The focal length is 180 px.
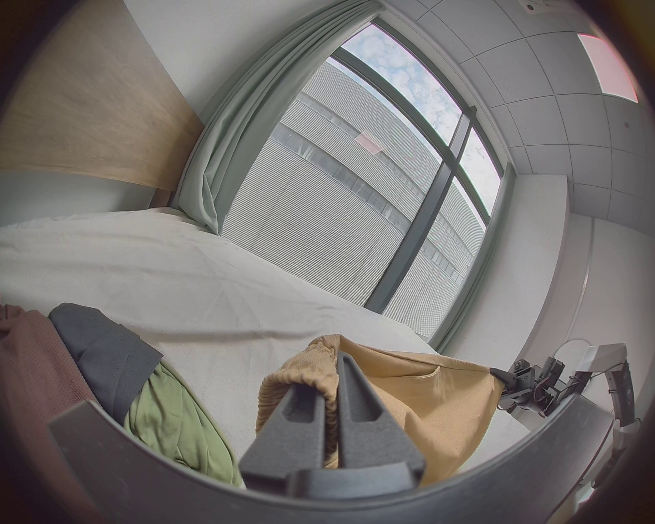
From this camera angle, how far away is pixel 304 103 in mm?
911

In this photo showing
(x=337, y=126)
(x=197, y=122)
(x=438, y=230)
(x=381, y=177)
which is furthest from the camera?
(x=438, y=230)

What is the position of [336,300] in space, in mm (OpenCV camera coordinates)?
(56, 224, 1031)

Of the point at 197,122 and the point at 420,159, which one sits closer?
the point at 197,122

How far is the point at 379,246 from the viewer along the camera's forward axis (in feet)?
4.470

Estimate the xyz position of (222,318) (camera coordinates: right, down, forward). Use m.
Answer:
(-0.216, 0.115, 0.323)

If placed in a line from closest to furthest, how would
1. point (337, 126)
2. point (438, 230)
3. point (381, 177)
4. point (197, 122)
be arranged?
point (197, 122) < point (337, 126) < point (381, 177) < point (438, 230)

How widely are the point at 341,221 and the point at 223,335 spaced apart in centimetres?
103.9

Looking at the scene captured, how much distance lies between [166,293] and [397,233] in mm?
1486

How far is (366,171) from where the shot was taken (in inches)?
46.41

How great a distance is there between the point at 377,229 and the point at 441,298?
3.585ft

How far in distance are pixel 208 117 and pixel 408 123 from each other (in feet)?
4.975

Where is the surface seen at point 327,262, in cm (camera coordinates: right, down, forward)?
(0.2, -0.4, 122.3)

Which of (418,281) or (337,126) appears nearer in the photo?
(337,126)

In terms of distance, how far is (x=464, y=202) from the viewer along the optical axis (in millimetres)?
1531

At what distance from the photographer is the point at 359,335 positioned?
0.674 metres

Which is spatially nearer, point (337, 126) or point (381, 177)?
point (337, 126)

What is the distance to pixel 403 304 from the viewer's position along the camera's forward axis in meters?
1.471

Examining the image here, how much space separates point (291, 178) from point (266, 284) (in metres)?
0.692

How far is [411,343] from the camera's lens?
3.232ft

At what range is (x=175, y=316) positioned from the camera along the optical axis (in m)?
0.240

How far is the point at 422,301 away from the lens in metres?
1.555

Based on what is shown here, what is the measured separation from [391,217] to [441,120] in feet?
4.256
